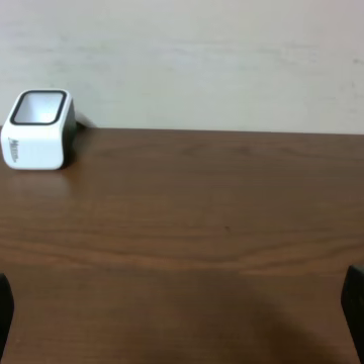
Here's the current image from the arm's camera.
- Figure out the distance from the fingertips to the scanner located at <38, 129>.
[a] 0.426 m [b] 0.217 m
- [a] 0.426 m
